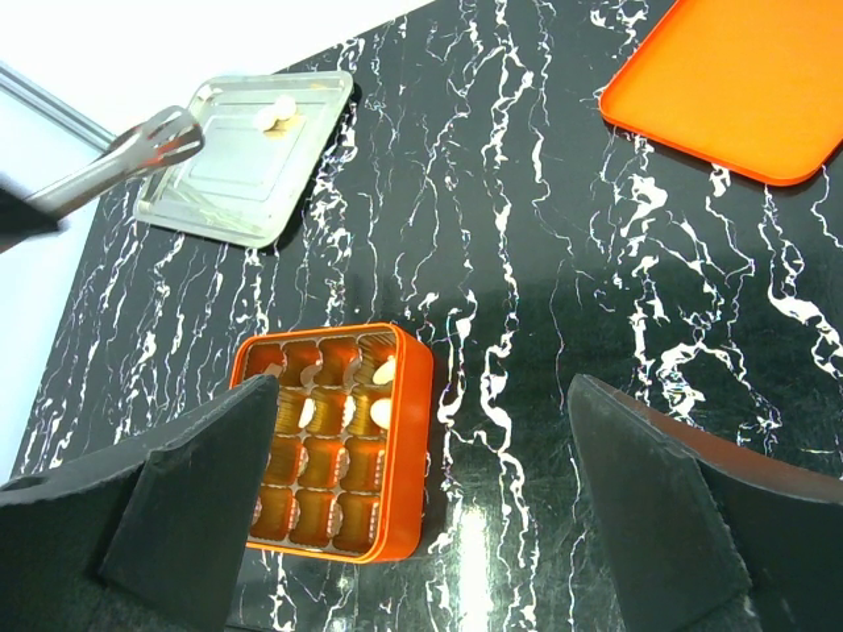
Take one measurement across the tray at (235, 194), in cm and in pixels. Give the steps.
Actual size ≈ 25.7 cm
Opposite edges: (199, 234), (282, 74)
Apparent size = √((282 − 199)² + (234 − 74)²) = 180 px
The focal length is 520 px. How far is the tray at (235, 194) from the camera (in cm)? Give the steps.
Depth = focal length × actual size ÷ apparent size = 520 × 25.7 ÷ 180 = 74.2 cm
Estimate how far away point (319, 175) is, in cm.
62.2
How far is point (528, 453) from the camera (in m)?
0.393
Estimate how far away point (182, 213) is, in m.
0.732
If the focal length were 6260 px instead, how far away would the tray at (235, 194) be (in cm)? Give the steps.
Depth = focal length × actual size ÷ apparent size = 6260 × 25.7 ÷ 180 = 893.8 cm
